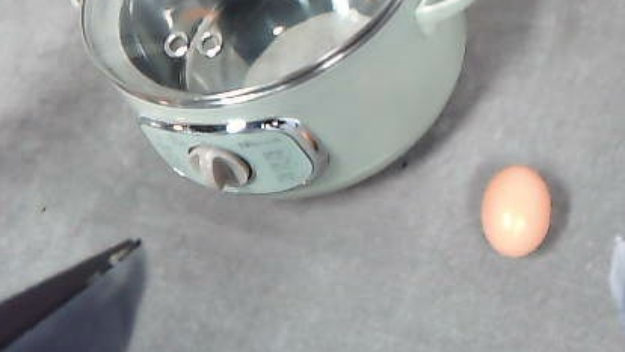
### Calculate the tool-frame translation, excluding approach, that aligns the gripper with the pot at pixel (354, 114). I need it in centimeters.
It's 2 centimetres to the left and 7 centimetres down in the gripper's frame.

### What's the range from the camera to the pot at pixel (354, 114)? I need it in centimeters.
41 centimetres, roughly.

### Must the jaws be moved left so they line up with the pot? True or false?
true

